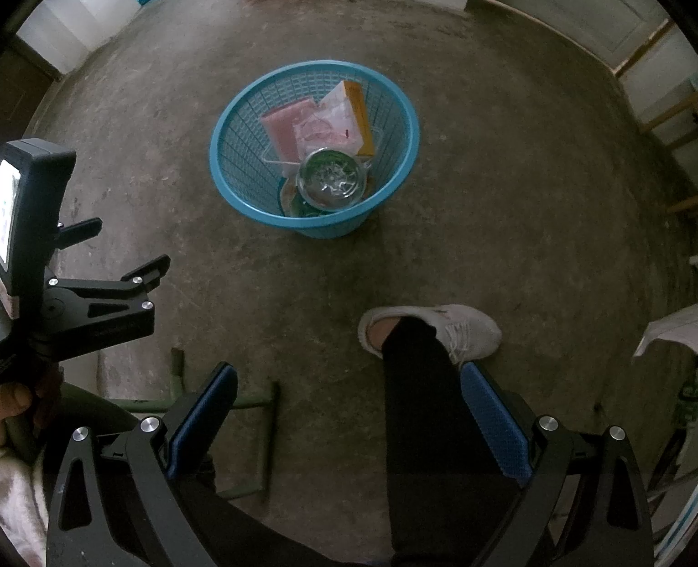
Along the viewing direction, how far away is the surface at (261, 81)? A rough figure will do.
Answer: 30 centimetres
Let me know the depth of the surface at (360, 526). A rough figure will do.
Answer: 46 centimetres
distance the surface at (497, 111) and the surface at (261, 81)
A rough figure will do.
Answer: 54 centimetres
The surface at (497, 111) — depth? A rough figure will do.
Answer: 52 centimetres
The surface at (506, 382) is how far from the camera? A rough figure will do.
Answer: 47 centimetres
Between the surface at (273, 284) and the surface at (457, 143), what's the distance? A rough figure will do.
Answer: 47 centimetres
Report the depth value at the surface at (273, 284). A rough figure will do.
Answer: 50 centimetres
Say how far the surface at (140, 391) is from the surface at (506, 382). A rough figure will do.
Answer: 80 centimetres
